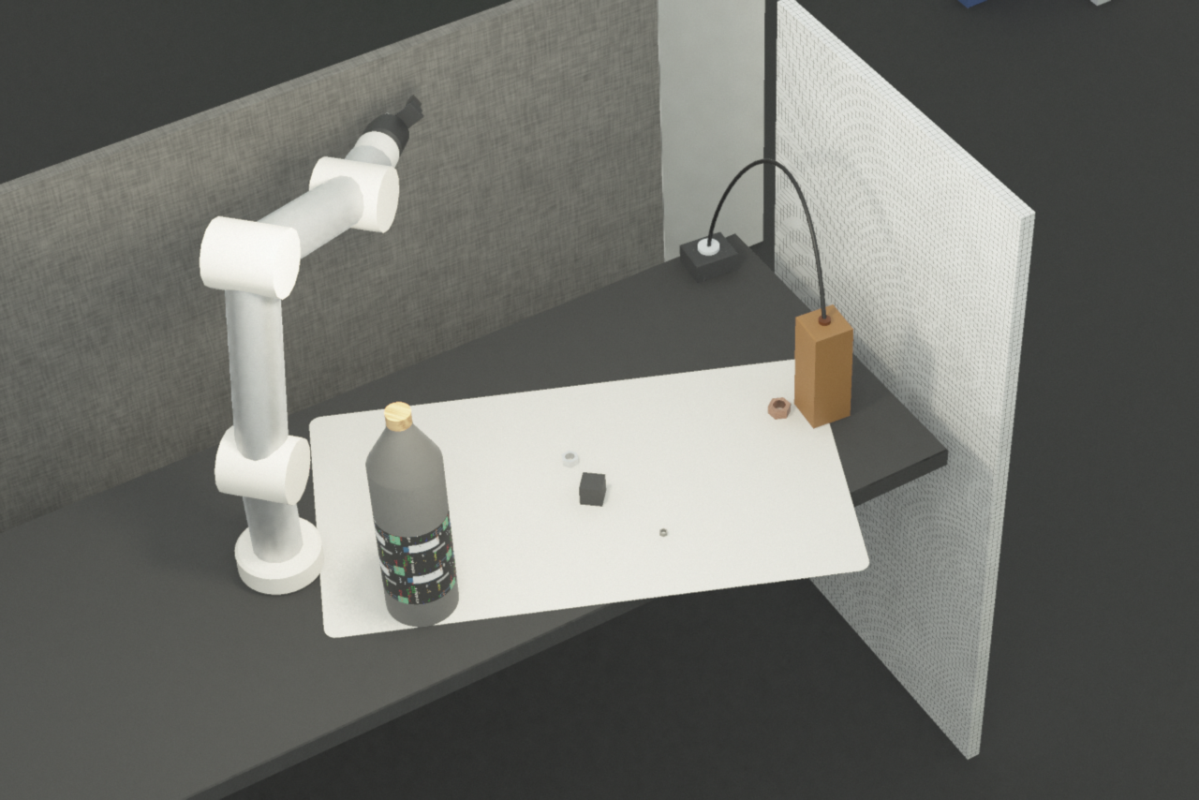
Between the block at pixel (592, 489) and the bottle at pixel (412, 522), the distance is 0.31 m.
The bottle measures 0.09 m across.
